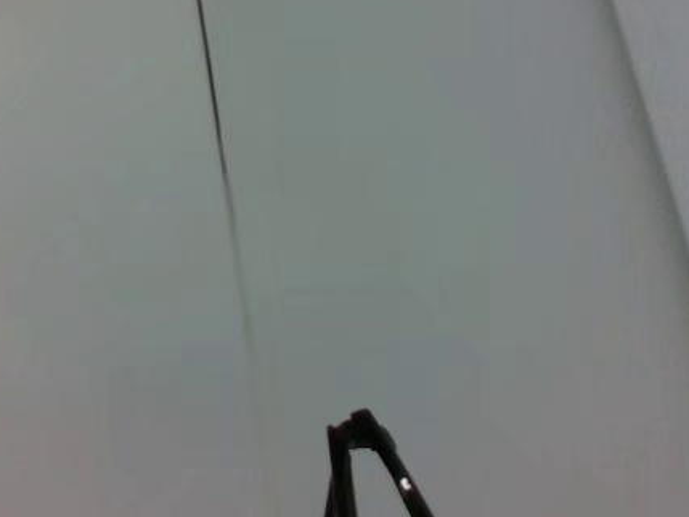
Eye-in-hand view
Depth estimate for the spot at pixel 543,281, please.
0.593 meters.
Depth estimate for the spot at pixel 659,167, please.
0.612 meters.
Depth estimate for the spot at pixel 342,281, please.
0.588 meters.
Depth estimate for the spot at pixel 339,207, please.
0.598 meters.
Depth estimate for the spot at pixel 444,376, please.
0.578 meters.
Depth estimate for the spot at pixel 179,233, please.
0.591 meters.
